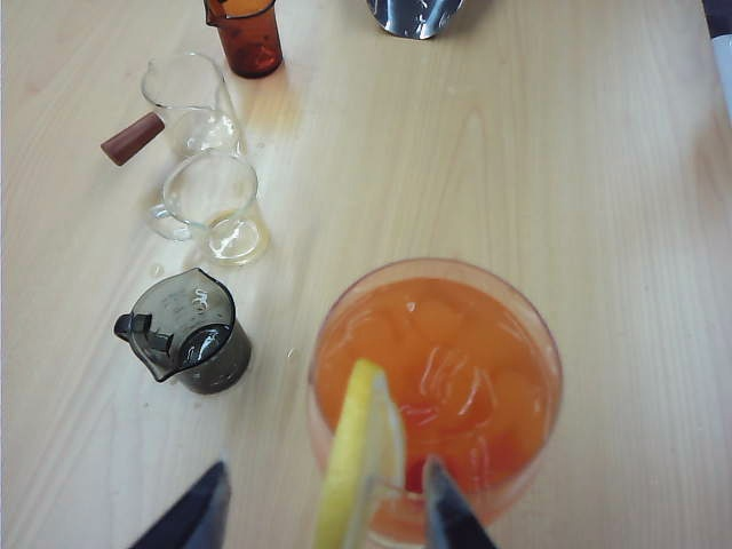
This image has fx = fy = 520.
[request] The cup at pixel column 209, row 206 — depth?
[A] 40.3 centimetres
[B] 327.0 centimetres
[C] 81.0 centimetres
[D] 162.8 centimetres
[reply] [A]
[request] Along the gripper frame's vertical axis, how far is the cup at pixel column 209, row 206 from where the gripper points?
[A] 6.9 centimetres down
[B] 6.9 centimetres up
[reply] [A]
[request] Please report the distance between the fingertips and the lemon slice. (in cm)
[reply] 1.2 centimetres
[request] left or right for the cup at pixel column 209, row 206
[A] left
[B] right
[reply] [A]
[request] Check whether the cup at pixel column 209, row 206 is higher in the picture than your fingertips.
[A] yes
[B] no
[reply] [A]
